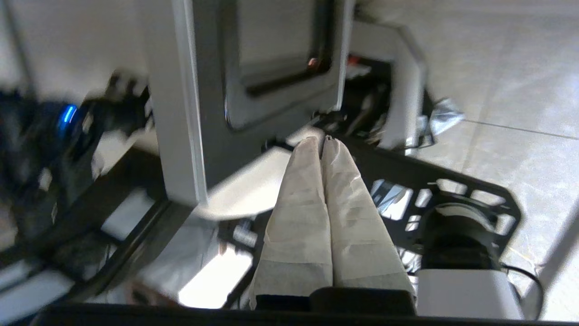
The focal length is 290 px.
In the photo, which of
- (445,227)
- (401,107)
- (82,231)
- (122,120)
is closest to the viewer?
(82,231)

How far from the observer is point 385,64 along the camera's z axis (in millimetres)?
860

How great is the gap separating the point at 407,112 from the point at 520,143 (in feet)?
1.462

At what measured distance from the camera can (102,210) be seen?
11.95 inches

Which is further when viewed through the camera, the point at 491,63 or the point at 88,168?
the point at 491,63

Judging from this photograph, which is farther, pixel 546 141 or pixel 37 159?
pixel 546 141

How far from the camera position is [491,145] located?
1011mm

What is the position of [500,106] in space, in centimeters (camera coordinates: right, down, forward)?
(68.9, -19.0, 95.2)

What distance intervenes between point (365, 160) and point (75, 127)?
0.490m

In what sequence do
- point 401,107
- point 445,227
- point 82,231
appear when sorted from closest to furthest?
point 82,231 < point 445,227 < point 401,107

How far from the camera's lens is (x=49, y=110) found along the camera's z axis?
47.2 cm

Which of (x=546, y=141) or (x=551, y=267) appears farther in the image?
(x=546, y=141)

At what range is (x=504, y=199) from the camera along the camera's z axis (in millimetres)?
393

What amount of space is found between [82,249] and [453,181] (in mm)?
463

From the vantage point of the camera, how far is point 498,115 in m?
0.964

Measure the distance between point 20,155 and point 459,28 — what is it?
3.737ft

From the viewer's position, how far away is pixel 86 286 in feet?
0.764

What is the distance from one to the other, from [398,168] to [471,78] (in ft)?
2.396

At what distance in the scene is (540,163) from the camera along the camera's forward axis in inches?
38.03

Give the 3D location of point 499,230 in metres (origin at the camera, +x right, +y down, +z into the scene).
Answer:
(0.286, 0.092, 0.397)

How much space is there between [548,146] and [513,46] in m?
0.347

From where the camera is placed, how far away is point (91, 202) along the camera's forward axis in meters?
0.293

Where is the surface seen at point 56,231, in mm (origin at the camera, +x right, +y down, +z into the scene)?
(-219, 63, 269)
